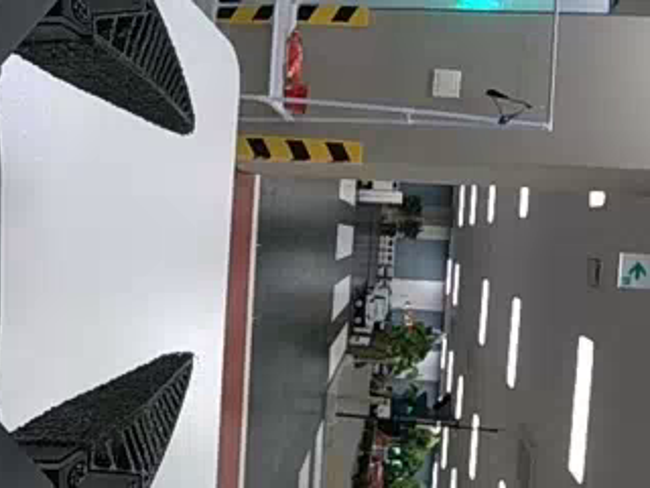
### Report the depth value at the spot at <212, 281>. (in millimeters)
about 510 mm

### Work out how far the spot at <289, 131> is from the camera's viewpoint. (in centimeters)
about 204.7 cm

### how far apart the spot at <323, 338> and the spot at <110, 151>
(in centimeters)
about 576.8 cm

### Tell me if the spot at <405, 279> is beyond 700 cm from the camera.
yes

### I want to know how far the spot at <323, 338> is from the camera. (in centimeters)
about 594.6 cm

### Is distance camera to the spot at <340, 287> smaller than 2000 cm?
yes

